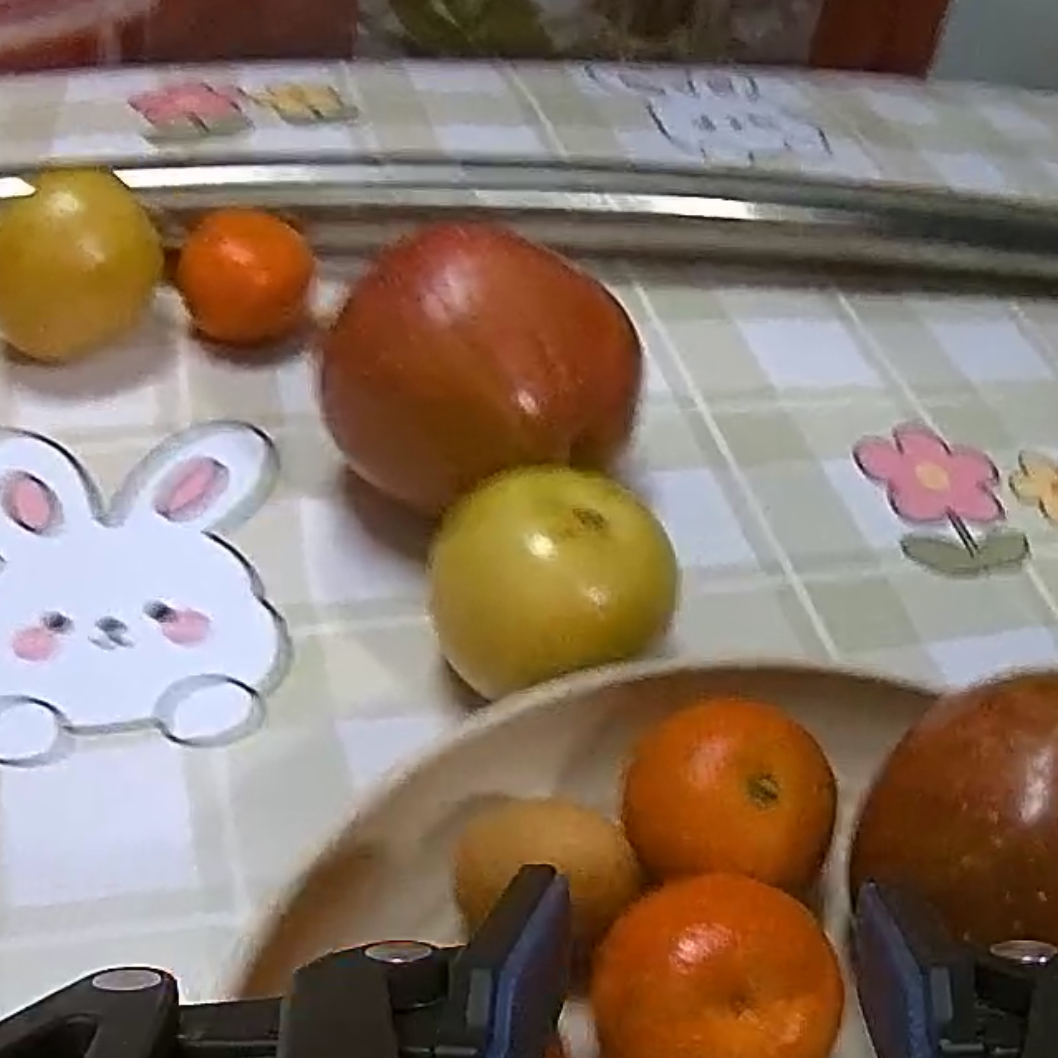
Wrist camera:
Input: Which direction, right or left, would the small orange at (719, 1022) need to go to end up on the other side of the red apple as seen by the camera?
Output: right
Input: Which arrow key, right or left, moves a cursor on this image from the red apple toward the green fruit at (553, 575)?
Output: left
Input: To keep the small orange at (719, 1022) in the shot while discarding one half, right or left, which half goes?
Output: left
